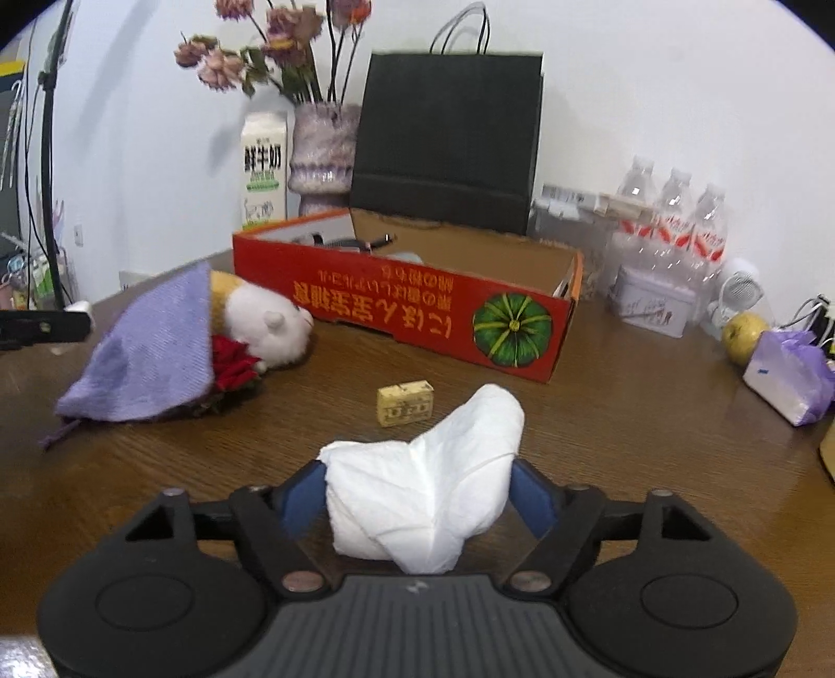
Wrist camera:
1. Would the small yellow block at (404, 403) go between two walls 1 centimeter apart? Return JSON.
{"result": false}
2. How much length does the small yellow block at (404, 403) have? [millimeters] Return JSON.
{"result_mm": 33}
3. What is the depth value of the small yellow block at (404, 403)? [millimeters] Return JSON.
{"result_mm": 220}
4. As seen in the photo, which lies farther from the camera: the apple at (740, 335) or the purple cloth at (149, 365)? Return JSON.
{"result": "apple"}
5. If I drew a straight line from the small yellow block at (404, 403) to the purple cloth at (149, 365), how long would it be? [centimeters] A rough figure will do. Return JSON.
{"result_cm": 17}
